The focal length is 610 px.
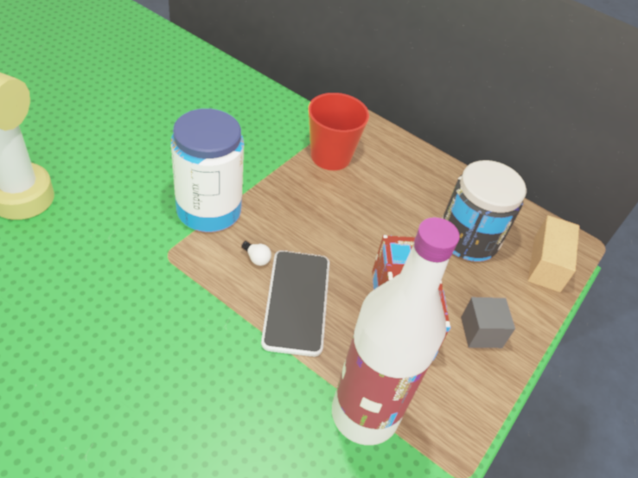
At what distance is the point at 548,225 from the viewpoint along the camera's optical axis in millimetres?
829

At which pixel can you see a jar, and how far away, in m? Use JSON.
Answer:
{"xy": [207, 168], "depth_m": 0.720}

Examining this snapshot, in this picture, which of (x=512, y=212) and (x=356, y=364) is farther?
(x=512, y=212)

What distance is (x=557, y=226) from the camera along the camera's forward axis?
82.9 cm

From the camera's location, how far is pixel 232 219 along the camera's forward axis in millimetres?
812

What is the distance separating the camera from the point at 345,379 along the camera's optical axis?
59.6 centimetres

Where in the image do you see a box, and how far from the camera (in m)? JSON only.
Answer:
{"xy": [554, 253], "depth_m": 0.795}

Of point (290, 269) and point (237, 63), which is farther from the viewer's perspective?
point (237, 63)

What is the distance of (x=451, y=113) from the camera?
1263 millimetres

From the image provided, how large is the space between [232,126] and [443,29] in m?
0.61

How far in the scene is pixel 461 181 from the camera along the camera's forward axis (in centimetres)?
78.4

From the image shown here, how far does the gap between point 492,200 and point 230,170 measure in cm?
32.4

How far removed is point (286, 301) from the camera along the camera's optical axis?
2.442 feet

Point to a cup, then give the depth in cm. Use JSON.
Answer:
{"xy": [332, 142], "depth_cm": 86.5}

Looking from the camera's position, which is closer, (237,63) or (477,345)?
(477,345)

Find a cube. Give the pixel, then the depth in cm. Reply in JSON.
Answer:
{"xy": [488, 322], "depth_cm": 71.5}

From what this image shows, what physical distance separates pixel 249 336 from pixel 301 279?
0.333 feet

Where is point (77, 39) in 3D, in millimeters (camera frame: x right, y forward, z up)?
(-418, 1059, 345)

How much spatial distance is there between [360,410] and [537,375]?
0.26m

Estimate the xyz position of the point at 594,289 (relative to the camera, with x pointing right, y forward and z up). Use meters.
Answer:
(0.818, 1.801, -0.152)

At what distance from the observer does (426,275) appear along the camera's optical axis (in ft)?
1.51
